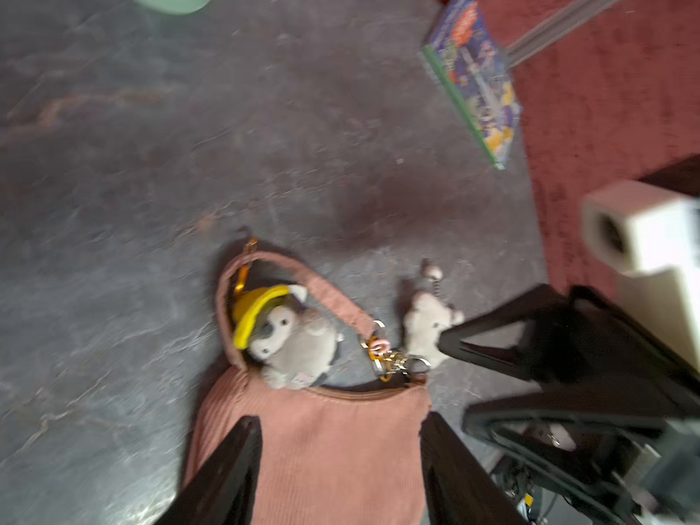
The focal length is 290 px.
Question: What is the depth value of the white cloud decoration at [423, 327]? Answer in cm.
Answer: about 35 cm

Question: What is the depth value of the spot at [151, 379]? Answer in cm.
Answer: about 21 cm

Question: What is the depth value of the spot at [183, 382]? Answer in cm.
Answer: about 22 cm

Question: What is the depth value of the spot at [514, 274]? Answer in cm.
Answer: about 59 cm

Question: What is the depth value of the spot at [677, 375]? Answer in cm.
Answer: about 14 cm

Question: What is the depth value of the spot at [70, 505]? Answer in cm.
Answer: about 17 cm

